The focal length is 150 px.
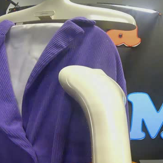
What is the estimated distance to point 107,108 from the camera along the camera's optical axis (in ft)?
0.40

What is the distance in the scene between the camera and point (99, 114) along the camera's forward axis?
0.396 ft

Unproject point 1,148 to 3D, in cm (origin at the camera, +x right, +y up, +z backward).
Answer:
(-15.0, -12.5, -21.2)

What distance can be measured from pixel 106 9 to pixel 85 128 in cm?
28.5

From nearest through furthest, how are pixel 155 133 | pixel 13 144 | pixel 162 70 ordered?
pixel 13 144
pixel 155 133
pixel 162 70

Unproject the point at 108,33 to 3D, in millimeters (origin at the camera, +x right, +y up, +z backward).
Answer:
(155, 351, -894)

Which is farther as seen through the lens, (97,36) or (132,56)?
(132,56)

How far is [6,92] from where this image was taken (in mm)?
241

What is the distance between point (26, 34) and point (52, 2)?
0.406 ft

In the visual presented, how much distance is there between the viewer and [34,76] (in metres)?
0.23

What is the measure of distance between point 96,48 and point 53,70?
0.09 meters

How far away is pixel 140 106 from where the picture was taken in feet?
2.51

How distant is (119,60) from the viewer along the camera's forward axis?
262 millimetres

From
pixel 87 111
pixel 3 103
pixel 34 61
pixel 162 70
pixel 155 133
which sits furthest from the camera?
pixel 162 70

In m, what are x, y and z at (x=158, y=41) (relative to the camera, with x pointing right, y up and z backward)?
(0.481, 0.314, -0.856)

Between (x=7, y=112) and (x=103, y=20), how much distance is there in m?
0.27

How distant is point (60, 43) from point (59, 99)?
0.10 metres

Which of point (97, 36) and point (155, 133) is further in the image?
point (155, 133)

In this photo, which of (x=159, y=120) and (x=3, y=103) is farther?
(x=159, y=120)

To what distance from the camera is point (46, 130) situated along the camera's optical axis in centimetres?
20.9

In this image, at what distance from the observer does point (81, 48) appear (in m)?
0.25

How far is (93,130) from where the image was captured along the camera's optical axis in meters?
0.12

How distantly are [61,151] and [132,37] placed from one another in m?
0.88
